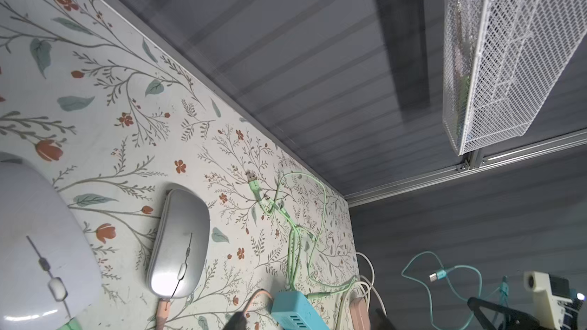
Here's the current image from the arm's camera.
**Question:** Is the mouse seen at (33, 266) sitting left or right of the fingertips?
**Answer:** left

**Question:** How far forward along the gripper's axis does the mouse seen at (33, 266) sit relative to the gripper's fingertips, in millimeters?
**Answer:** 53

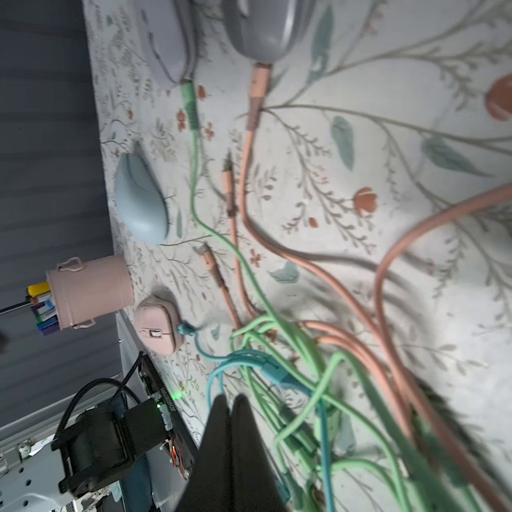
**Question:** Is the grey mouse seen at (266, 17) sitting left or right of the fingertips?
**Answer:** right

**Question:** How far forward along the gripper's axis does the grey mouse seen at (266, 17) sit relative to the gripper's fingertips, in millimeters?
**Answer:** 88

